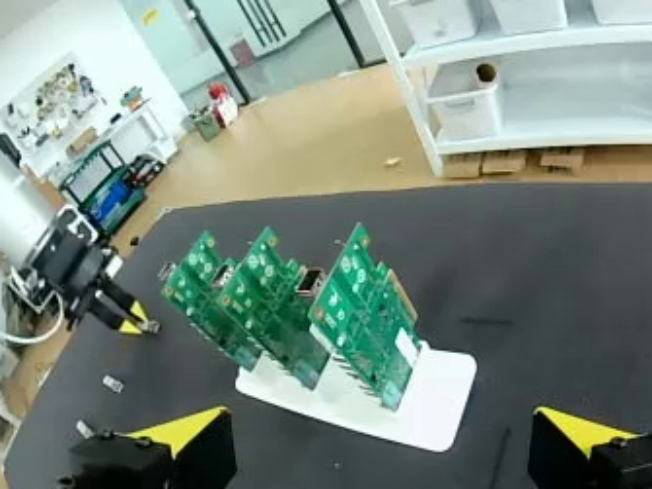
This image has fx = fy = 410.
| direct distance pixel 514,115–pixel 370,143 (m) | 0.96 |
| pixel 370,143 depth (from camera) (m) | 2.32 |
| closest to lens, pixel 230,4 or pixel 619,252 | pixel 619,252 |
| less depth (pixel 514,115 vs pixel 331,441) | pixel 331,441 |
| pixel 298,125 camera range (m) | 3.11 |
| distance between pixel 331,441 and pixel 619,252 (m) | 0.29 |
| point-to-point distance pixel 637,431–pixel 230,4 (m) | 4.28 |
